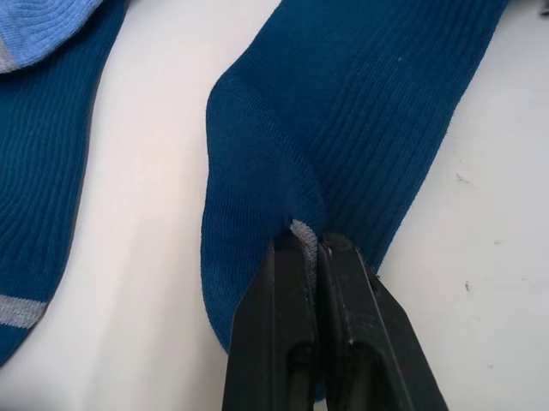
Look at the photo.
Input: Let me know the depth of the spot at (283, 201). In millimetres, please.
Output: 92 mm
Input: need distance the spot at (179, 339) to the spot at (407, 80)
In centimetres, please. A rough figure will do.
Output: 11 cm
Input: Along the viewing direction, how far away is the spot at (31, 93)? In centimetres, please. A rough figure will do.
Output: 15 cm
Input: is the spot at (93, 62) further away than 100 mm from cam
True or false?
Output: True
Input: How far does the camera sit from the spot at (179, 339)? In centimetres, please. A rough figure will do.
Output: 10 cm
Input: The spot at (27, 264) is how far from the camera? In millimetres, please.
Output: 112 mm
